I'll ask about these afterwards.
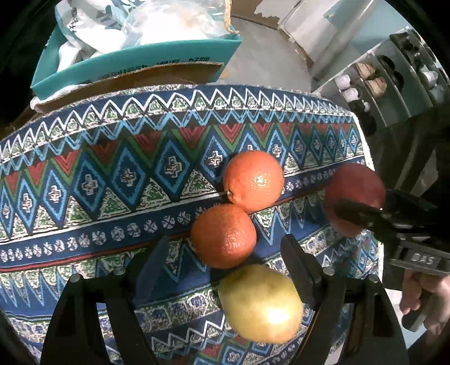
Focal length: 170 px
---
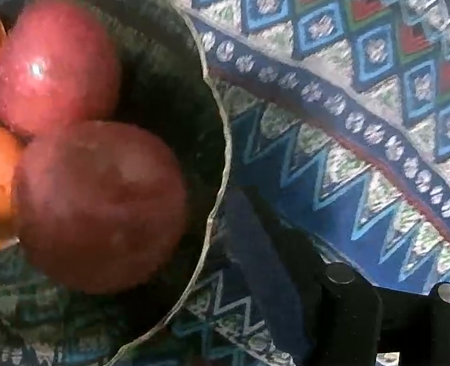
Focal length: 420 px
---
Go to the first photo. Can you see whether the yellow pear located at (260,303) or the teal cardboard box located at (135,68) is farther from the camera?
the teal cardboard box
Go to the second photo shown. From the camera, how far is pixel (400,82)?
21.9 centimetres
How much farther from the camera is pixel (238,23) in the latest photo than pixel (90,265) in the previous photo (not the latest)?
13.6 centimetres
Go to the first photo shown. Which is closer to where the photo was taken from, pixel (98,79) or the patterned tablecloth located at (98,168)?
the patterned tablecloth located at (98,168)
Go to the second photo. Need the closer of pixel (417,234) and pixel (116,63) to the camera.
pixel (116,63)
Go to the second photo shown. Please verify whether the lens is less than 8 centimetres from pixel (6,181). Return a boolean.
false
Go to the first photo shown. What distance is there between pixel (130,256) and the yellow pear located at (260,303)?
10.1 centimetres
